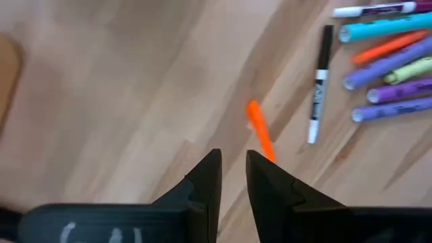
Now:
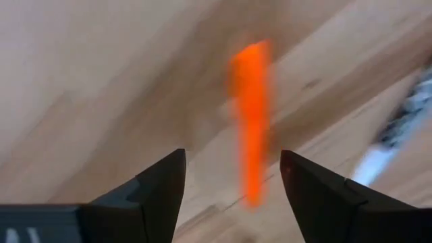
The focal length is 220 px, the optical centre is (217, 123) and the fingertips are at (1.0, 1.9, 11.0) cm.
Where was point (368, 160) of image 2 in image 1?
[312, 127]
